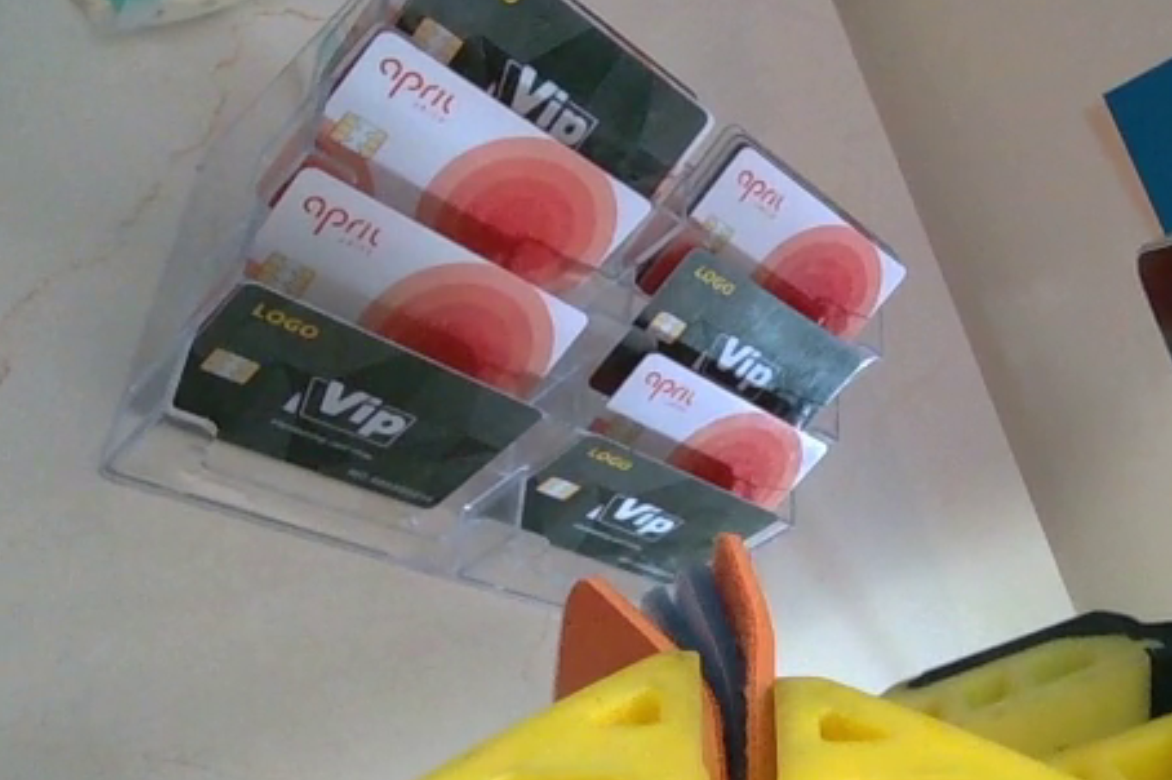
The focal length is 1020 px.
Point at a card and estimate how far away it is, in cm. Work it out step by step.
Pixel: (411, 133)
Opposite edges: (339, 87), (602, 261)
Apparent size = sqrt((602 - 339)**2 + (261 - 87)**2) = 315 px
True size ~ 8.3 cm
Distance = focal length * true size / apparent size = 1020 * 8.3 / 315 = 26.9 cm
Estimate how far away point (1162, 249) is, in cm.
15.5
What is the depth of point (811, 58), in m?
0.660
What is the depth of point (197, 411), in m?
0.249
